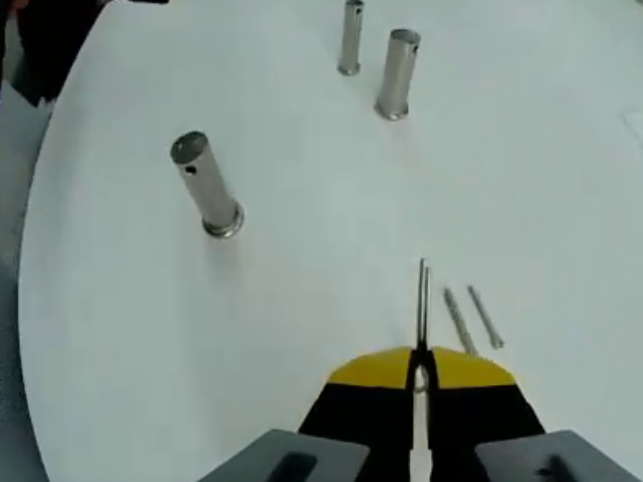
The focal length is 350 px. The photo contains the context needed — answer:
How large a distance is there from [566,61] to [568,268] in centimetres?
27.1

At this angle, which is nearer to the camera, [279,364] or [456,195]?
[279,364]

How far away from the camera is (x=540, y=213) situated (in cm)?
20.0

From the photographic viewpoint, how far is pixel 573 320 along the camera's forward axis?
0.547 feet

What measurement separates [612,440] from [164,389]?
0.26 m

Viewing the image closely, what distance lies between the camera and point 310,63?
0.27 m

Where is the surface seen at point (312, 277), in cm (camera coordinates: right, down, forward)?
(-0.5, 2.0, 19.1)

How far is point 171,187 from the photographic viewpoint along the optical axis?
0.22 metres

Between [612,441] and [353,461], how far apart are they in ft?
0.65

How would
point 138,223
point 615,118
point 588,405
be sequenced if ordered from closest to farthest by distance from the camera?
point 588,405 → point 138,223 → point 615,118

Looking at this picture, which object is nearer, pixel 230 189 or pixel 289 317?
pixel 289 317

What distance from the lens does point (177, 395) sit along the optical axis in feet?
0.54

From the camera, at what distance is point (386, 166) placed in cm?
22.1

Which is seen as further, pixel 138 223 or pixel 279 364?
pixel 138 223

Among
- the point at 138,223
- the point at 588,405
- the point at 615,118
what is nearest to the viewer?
the point at 588,405

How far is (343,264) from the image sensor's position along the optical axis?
0.19m

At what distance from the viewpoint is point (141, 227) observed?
209 millimetres

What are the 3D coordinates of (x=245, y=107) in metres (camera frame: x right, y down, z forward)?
(-0.062, -0.099, 0.250)

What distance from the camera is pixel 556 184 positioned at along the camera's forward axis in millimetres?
209

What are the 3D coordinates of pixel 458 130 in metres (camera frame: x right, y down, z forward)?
(0.100, -0.082, 0.233)

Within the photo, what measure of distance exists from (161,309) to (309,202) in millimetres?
111

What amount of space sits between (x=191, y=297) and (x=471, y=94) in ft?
0.85

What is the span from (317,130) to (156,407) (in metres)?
0.21
